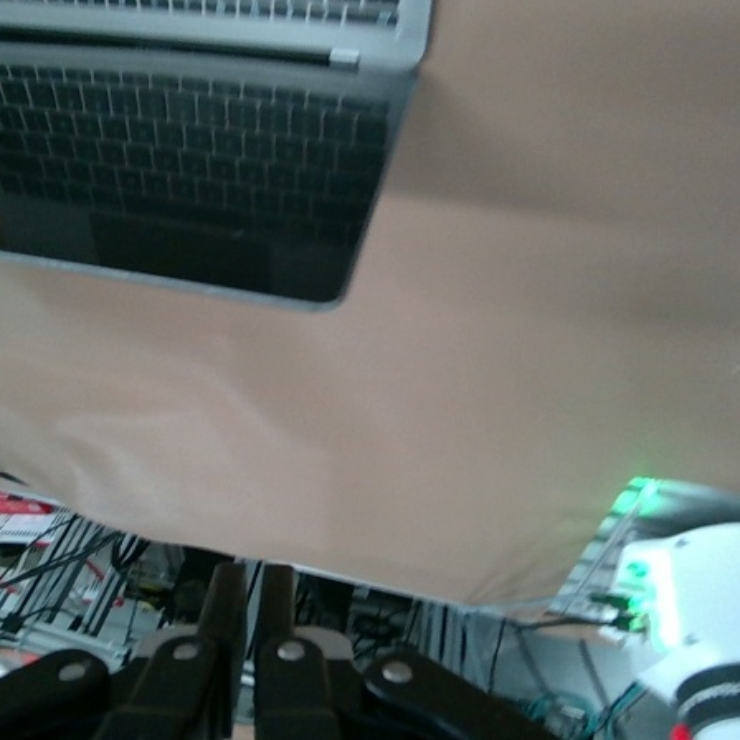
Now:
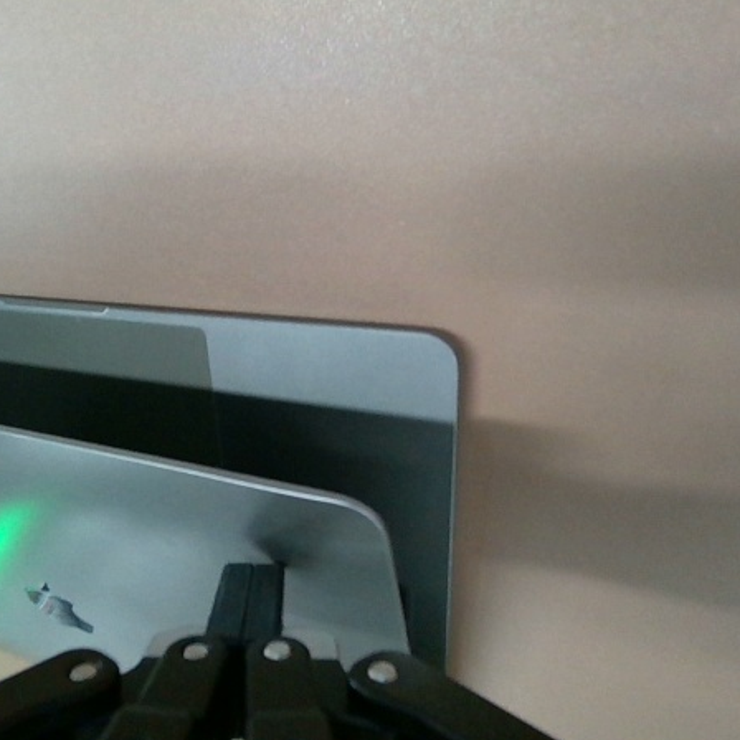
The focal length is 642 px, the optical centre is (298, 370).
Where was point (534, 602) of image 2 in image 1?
out of view
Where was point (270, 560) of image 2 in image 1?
moved
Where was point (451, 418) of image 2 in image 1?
out of view
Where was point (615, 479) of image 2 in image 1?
out of view
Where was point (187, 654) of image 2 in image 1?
on the gripper
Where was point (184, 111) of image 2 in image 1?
out of view
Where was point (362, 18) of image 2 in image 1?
out of view
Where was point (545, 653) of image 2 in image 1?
out of view
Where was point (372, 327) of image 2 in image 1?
out of view
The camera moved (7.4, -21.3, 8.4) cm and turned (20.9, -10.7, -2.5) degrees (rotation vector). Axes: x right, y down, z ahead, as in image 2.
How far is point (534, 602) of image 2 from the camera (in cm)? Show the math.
Match in image 1: out of view, so can't triangulate
Depth ≈ 21.2 cm
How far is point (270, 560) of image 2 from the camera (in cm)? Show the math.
Match in image 1: it moved, so can't triangulate
Depth ≈ 16.1 cm
